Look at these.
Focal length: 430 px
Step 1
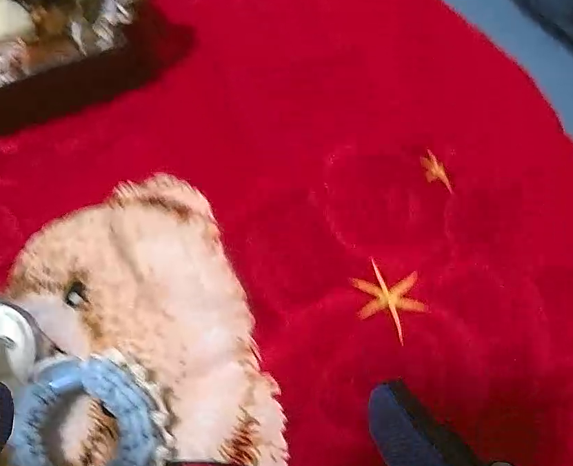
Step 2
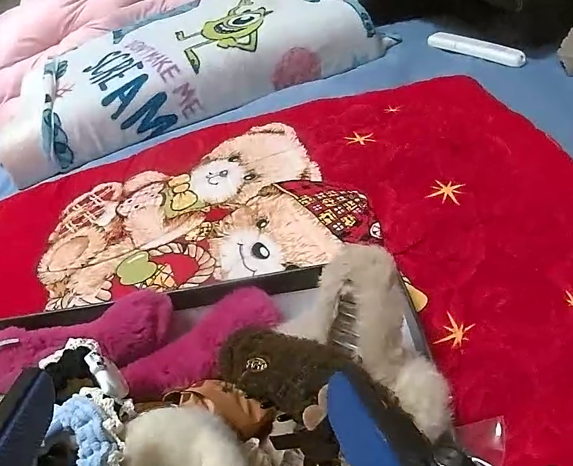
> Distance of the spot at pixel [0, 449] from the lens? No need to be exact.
6 cm
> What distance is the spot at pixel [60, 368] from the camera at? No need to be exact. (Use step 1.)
13 cm
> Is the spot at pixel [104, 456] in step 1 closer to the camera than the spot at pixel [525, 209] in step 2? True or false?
true
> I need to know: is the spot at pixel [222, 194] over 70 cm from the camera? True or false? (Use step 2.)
false
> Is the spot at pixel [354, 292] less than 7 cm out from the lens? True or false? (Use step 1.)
false
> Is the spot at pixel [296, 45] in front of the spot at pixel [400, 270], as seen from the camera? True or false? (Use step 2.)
false
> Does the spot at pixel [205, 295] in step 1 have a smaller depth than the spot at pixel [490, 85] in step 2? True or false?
true
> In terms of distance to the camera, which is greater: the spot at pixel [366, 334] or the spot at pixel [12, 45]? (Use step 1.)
the spot at pixel [12, 45]
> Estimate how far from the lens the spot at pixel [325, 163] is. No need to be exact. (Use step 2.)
38 cm
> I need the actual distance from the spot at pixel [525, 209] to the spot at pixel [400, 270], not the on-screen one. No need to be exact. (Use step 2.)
11 cm
